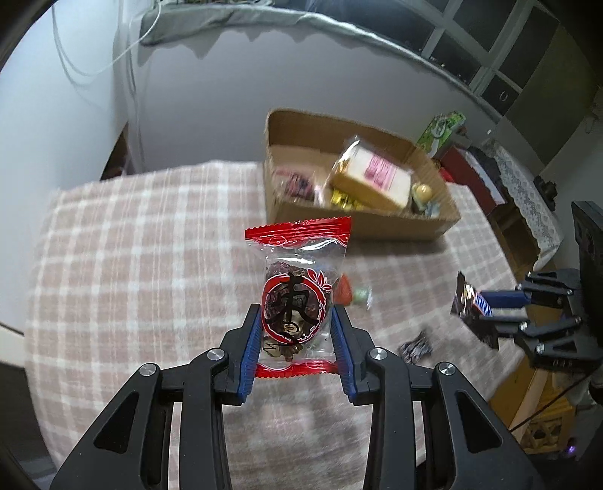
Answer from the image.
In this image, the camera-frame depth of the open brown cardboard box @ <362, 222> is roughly 9.0 inches.
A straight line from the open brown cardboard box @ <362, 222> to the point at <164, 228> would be 8.2 inches long.
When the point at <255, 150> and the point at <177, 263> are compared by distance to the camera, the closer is the point at <177, 263>.
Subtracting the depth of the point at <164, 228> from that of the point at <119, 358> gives -2.8 inches.
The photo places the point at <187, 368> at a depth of 2.6 inches.
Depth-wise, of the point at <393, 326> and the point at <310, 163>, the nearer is the point at <393, 326>.
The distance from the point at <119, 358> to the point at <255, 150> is 29.5 inches.
